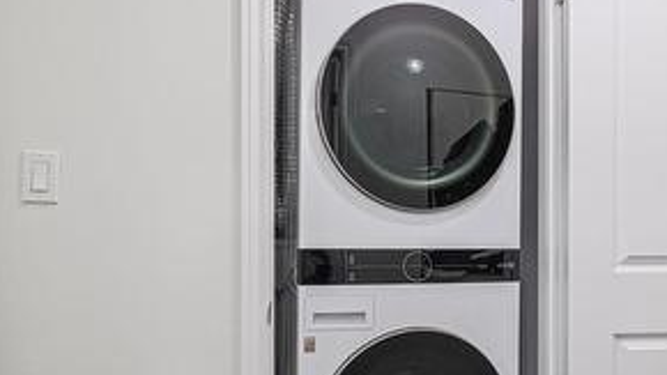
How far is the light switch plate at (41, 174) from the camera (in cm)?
111.8
